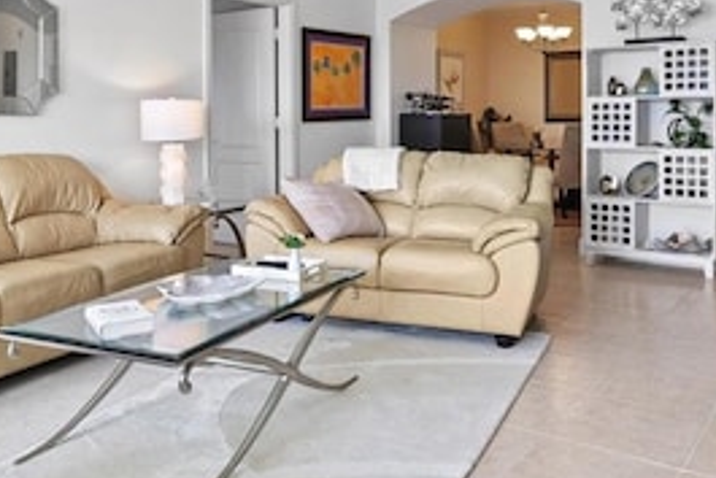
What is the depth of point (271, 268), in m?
3.219
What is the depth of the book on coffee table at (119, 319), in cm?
252.9
